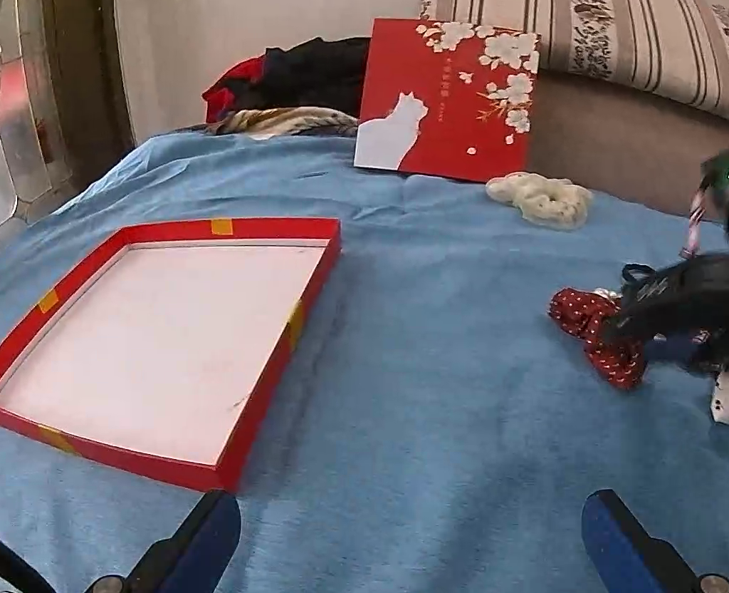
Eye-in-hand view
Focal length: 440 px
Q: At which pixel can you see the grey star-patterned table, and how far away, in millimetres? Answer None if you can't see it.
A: None
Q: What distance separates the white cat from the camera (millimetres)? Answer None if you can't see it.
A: About 593 millimetres.
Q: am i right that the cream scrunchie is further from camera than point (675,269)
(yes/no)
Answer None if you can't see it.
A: Yes.
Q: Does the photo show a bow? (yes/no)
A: Yes.
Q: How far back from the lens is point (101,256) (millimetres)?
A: About 415 millimetres.
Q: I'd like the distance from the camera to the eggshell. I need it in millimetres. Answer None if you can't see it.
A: None
